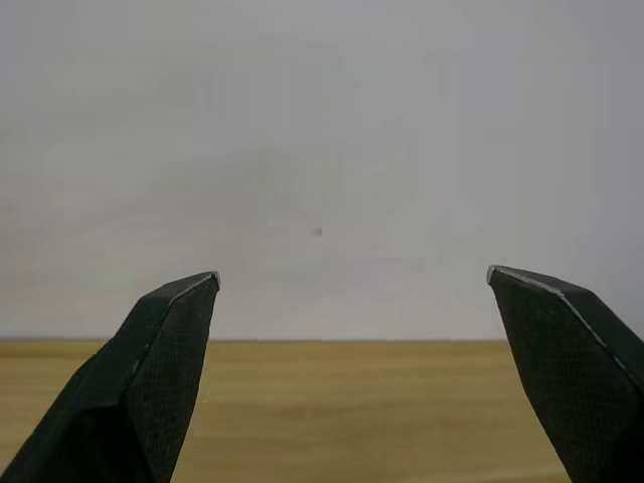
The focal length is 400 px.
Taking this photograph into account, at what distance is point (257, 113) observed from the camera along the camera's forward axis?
191mm

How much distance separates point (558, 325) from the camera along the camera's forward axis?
72 mm

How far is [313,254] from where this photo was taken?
0.25 m

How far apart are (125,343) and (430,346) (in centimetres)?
27.8

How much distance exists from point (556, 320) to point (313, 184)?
6.41 inches

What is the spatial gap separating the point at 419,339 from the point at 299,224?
0.15 metres

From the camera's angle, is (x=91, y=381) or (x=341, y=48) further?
(x=341, y=48)

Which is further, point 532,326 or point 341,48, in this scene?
point 341,48

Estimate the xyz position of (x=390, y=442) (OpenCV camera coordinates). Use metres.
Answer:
(0.044, 0.125, 0.246)

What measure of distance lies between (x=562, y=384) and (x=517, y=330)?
1.8 centimetres

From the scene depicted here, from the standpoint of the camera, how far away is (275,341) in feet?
0.94

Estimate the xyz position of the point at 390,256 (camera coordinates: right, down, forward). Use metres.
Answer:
(0.047, 0.009, 0.262)

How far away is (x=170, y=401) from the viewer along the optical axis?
0.07m

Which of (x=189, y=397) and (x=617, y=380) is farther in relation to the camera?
(x=189, y=397)

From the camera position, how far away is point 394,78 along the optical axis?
0.19m

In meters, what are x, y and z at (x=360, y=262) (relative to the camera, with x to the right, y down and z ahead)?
(0.027, 0.013, 0.261)

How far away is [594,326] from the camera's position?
0.07 metres

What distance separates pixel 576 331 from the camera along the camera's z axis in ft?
0.22

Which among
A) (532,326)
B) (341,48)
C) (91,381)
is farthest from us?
(341,48)

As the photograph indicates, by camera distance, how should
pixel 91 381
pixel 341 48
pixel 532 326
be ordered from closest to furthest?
pixel 91 381
pixel 532 326
pixel 341 48

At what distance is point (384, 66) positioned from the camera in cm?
18.7

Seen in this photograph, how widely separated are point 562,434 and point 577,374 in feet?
0.04

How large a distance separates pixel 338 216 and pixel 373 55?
9.1cm
